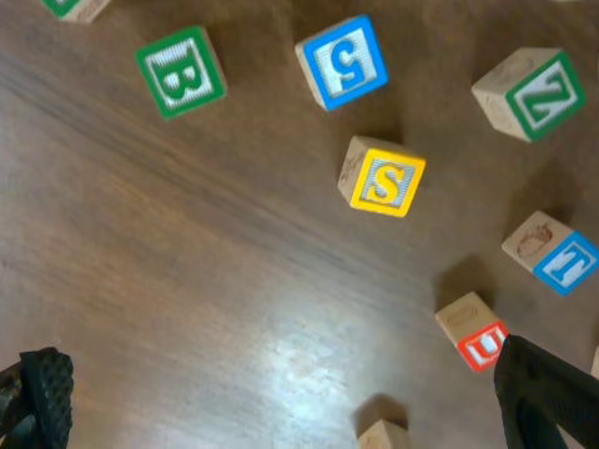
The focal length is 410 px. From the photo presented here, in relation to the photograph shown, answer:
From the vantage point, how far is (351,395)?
30.0cm

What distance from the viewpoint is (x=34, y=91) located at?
19.0 cm

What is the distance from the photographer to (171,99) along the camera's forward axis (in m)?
0.17

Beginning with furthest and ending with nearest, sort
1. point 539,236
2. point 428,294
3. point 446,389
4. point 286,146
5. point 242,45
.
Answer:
1. point 446,389
2. point 428,294
3. point 539,236
4. point 286,146
5. point 242,45

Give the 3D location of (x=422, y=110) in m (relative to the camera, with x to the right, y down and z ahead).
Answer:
(0.064, -0.060, 0.218)

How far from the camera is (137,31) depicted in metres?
0.19

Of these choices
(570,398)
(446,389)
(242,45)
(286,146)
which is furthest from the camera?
(446,389)

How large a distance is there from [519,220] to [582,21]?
0.11 m

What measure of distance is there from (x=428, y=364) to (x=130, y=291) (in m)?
0.21

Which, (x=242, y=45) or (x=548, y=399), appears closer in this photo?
(x=548, y=399)

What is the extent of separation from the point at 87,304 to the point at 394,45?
230 millimetres

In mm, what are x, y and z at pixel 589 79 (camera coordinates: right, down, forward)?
(151, -76, 221)

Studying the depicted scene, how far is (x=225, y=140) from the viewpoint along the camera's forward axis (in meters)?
0.21

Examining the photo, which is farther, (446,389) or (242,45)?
(446,389)

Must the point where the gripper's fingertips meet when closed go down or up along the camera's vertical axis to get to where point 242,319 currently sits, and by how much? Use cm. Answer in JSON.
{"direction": "down", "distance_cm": 2.8}

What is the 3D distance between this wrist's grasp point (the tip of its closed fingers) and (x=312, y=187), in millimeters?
145

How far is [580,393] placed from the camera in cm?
6.9

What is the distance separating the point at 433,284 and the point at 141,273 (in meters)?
0.18

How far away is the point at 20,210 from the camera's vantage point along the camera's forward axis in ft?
0.70

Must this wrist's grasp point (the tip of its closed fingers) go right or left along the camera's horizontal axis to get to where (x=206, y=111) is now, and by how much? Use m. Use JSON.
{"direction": "left", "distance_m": 0.040}

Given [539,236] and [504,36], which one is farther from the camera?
[539,236]

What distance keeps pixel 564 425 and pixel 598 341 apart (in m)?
0.29

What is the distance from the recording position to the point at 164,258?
0.24m

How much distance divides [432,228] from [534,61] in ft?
0.33

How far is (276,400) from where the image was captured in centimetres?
29.4

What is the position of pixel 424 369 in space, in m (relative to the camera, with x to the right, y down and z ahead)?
(0.089, 0.104, 0.297)

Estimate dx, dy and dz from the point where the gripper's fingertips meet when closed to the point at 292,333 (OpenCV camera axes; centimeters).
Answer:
(0.3, 3.9, 17.5)
